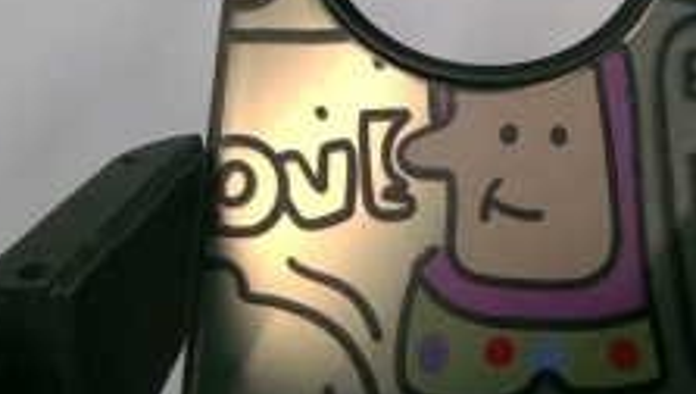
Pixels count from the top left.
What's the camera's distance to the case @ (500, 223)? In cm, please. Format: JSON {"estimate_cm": 8.3}
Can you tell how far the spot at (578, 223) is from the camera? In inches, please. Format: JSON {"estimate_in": 3.2}
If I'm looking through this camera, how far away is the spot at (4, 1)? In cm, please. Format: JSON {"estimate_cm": 24.7}
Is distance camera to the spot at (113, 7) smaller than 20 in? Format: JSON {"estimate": true}
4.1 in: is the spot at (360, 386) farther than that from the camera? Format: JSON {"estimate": false}
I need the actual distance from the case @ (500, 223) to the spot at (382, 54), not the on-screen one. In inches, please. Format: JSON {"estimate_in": 1.1}
